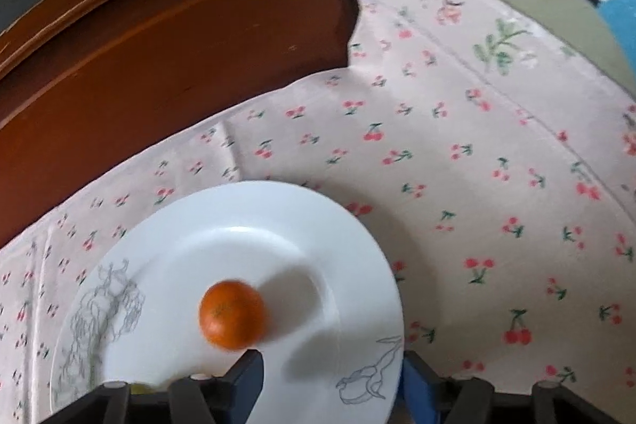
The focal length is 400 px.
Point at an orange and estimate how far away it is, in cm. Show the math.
Location: (231, 313)
Edges: (200, 330), (263, 301)
Apparent size = √((263 - 200)² + (330 - 301)²) = 69 px
Actual size ≈ 3.3 cm
Depth = focal length × actual size / apparent size = 400 × 3.3 / 69 = 19.1 cm
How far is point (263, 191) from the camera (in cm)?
22.8
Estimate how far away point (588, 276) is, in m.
0.159
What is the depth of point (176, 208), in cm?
24.2
